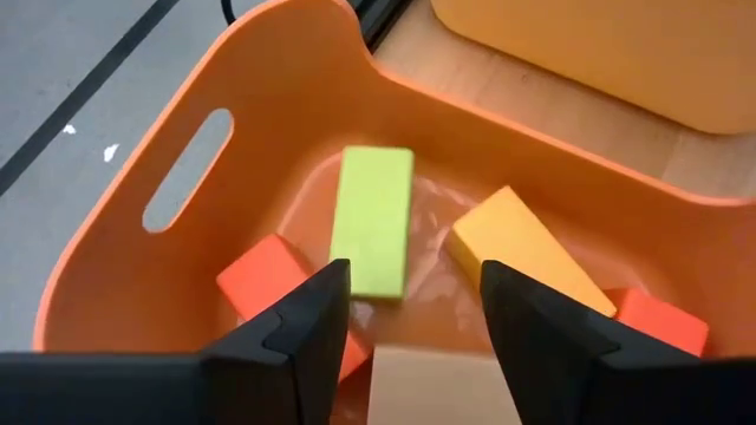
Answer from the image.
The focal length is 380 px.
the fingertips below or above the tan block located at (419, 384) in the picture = above
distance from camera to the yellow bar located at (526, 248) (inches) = 5.6
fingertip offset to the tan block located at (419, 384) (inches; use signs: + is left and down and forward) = -0.1, 1.7, 0.3
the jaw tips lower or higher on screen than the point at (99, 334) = higher
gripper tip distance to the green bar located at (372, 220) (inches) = 1.8
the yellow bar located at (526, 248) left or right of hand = right
